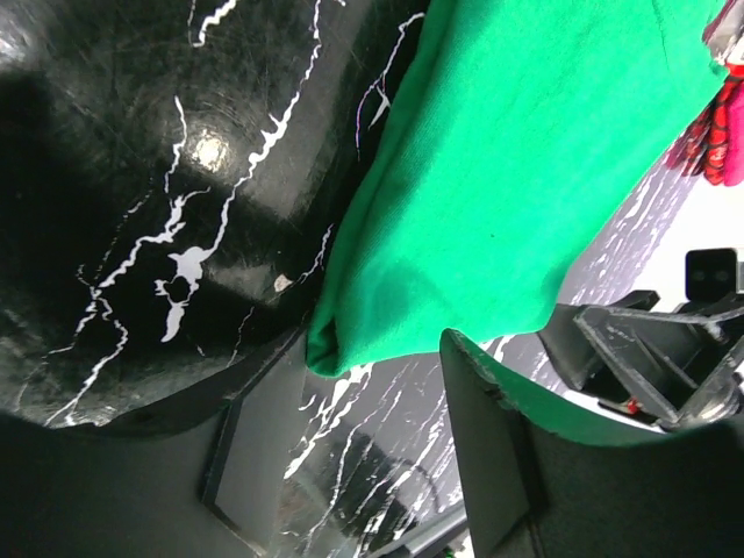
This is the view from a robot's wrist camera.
Q: what sideways move puts the gripper in line with the green cloth @ (536, 109)? Use millimeters.
A: 62 millimeters to the right
Q: how much further does the gripper need to advance to be level with the green cloth @ (536, 109)
Use millimeters.
A: 76 millimeters
